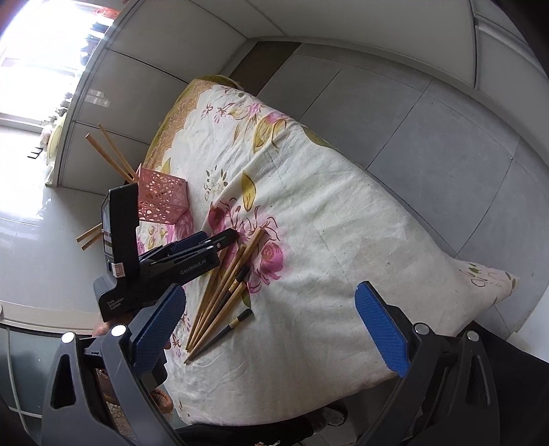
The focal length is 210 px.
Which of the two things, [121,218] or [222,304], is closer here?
[121,218]

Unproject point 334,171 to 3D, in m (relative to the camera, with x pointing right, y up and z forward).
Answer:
(0.059, 0.052, 0.186)

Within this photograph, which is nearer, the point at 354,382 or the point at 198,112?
the point at 354,382

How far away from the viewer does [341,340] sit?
0.16m

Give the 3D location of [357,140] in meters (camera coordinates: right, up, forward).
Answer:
(0.228, 0.228, 0.496)

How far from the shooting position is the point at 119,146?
879 millimetres

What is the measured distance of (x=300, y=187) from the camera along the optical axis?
207mm

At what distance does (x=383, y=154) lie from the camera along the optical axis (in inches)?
17.56

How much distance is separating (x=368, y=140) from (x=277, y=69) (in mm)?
573

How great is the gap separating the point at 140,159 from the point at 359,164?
1.13m

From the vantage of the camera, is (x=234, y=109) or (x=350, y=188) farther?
(x=234, y=109)

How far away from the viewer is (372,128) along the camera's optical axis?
46.7 centimetres

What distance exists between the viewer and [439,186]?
352 millimetres

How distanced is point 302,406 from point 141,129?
4.128 feet

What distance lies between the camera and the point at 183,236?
357 mm

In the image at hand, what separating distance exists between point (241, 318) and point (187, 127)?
0.43 m

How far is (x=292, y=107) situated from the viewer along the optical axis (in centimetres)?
65.2
